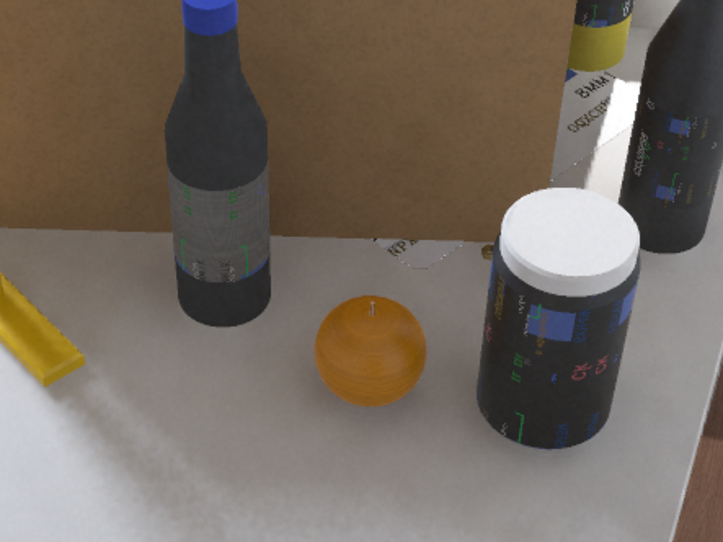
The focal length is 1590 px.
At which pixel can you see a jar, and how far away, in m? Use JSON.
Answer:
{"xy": [557, 317], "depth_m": 0.852}

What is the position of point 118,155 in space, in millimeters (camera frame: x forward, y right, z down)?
(1014, -156, -74)

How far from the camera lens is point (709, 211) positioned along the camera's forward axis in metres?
1.05

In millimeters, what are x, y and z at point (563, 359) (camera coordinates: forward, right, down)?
(875, 111, 49)

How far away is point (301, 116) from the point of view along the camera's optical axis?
990 mm

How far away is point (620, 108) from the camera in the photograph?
116.5 centimetres

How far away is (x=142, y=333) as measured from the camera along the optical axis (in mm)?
995

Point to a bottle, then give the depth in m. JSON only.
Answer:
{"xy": [689, 95], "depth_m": 0.967}

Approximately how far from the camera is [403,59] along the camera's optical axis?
958 mm

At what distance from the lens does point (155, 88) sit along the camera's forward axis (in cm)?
97.6

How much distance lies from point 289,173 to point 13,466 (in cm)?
25.8

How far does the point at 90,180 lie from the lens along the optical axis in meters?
1.03

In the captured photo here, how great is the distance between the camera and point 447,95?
0.98m
